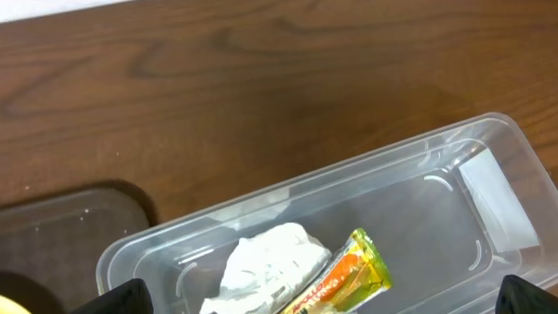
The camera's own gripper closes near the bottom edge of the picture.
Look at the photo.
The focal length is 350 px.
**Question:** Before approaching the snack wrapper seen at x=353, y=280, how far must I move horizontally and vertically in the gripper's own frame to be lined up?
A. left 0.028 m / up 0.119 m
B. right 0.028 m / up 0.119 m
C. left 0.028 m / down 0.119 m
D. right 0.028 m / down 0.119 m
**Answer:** D

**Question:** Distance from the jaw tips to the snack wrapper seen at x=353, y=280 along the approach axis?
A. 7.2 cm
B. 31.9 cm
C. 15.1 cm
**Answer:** C

